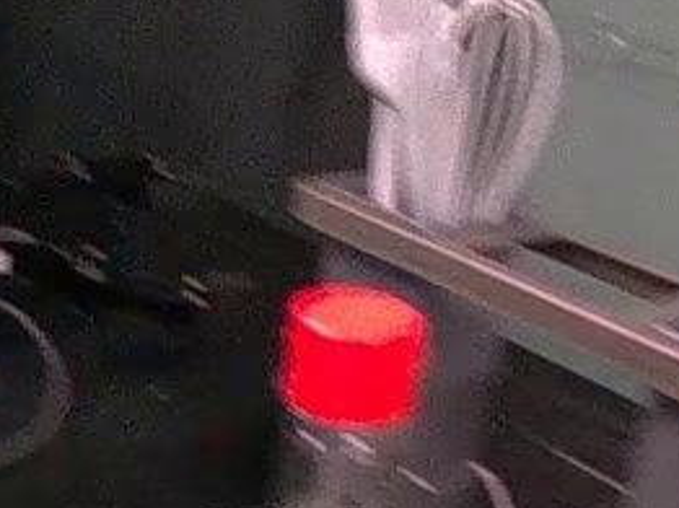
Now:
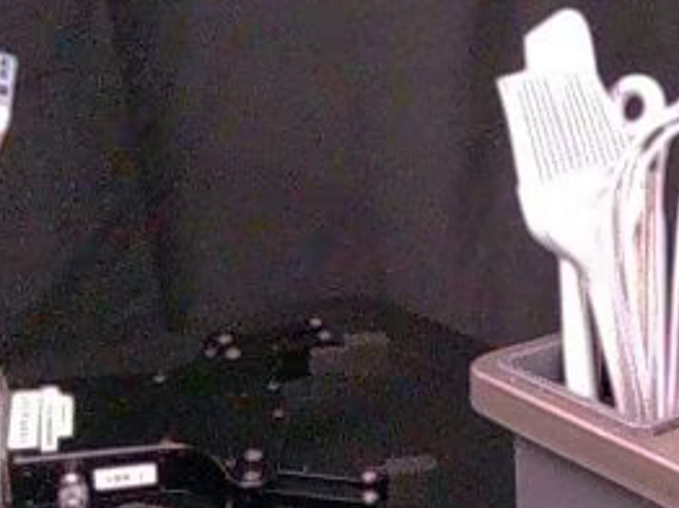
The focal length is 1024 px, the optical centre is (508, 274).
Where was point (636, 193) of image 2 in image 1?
[450, 53]
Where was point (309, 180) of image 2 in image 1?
[147, 59]
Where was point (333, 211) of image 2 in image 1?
[166, 93]
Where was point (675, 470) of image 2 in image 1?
[451, 257]
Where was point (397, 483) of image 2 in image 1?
[220, 292]
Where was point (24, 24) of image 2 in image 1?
out of view
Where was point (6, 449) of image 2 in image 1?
out of view
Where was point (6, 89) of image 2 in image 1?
out of view
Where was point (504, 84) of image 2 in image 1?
out of view
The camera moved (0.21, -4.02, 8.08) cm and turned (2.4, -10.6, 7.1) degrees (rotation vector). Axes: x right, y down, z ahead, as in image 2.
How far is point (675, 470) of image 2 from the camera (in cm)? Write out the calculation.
Same point in image 1: (451, 257)
Lens distortion: small
Corrected for the turn = (451, 257) rotated by (-2.4, 10.6, -7.1) degrees = (642, 295)
Shift in y = 295 − 470 = -175 px
Pixels from centre = 295 − 274 = 21 px
Depth = (focal length × move down − pixels from centre × move ahead) ÷ shift = (1024 × (-4.02) − 21 × 8.08) ÷ (-175) = (-4116.48 − 169.68) ÷ (-175) = -4286.16 ÷ (-175) = 24.5 cm
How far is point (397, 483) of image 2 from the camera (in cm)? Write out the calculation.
Same point in image 1: (220, 292)
Lens distortion: small
Corrected for the turn = (220, 292) rotated by (-2.4, 10.6, -7.1) degrees = (422, 357)
Shift in y = 357 − 483 = -126 px
Pixels from centre = 357 − 274 = 83 px
Depth = (focal length × move down − pixels from centre × move ahead) ÷ shift = (1024 × (-4.02) − 83 × 8.08) ÷ (-126) = (-4116.48 − 670.64) ÷ (-126) = -4787.12 ÷ (-126) = 38.0 cm
